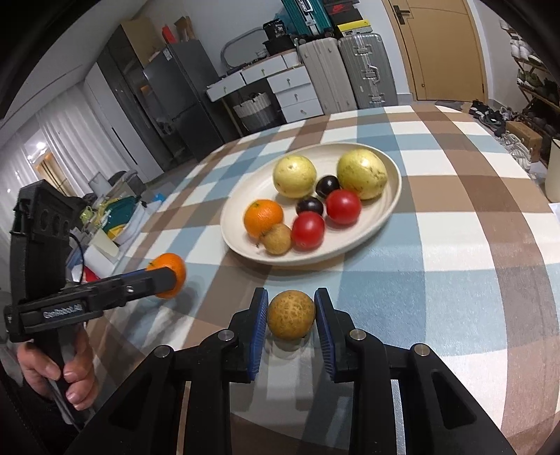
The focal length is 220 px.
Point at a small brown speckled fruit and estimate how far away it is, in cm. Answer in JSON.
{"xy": [291, 314], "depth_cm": 10.5}
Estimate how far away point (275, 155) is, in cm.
37.8
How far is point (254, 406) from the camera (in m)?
0.11
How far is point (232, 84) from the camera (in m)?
1.57
